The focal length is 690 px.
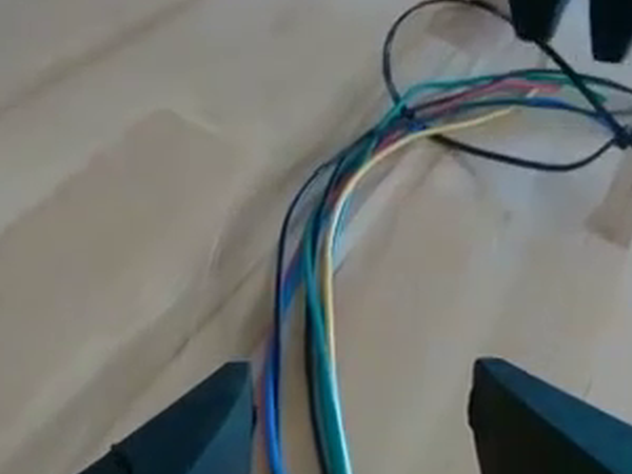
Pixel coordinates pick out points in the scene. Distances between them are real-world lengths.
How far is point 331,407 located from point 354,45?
0.19m

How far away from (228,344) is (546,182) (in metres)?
0.16

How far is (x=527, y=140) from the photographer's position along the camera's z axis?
0.979 feet

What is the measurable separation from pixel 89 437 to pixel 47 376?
0.81 inches

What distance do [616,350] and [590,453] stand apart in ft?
0.57

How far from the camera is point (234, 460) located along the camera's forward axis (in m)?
0.08

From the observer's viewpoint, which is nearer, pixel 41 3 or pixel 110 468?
pixel 110 468

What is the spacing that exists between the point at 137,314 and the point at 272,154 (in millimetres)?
86

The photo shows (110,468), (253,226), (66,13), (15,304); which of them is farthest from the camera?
(66,13)

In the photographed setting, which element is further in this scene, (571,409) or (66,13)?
(66,13)

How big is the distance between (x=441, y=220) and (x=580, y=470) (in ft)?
0.60

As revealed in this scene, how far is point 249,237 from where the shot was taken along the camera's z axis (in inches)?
8.81

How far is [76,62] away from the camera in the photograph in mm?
260

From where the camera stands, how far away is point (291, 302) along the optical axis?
210 millimetres

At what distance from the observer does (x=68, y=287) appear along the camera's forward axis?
0.19 metres

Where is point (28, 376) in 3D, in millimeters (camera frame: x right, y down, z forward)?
(-74, 36, 174)

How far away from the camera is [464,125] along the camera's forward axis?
11.59 inches

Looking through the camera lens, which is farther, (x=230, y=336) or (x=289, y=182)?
(x=289, y=182)

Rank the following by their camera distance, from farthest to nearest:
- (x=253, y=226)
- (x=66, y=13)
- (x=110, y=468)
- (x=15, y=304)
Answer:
(x=66, y=13) → (x=253, y=226) → (x=15, y=304) → (x=110, y=468)

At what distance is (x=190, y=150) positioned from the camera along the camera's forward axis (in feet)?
0.80

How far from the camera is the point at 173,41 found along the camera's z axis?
284mm

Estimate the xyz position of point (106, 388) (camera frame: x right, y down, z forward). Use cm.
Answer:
(-5.5, 4.0, 17.7)

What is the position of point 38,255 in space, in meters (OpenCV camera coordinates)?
(-0.080, 0.006, 0.199)
